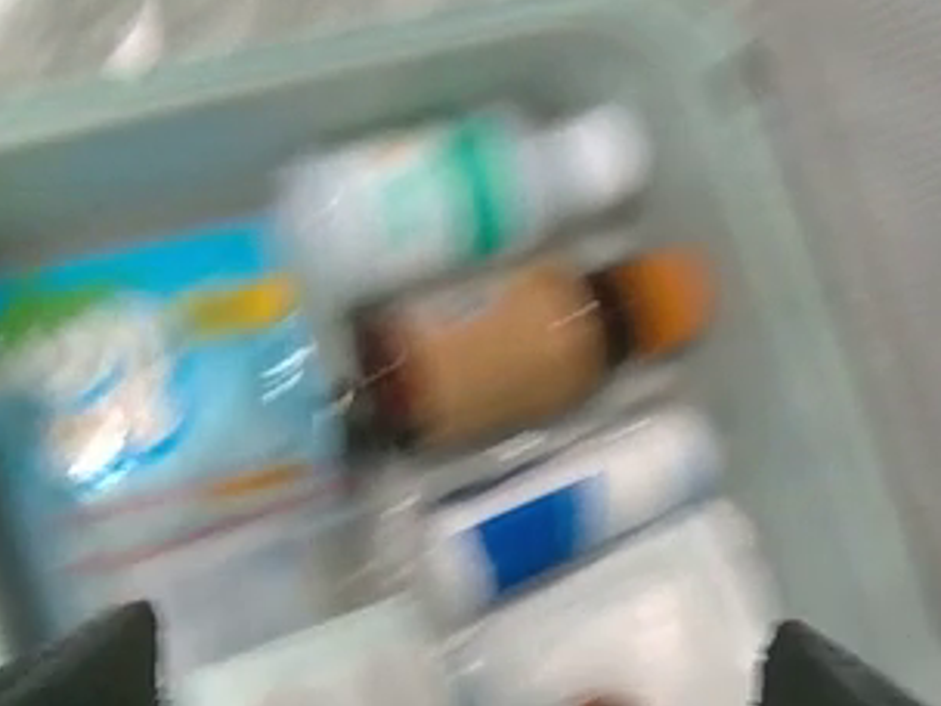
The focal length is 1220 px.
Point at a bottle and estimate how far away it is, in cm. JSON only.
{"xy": [465, 363], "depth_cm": 32.6}
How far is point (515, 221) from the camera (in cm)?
33.8
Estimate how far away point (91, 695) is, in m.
0.123
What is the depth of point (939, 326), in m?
0.298
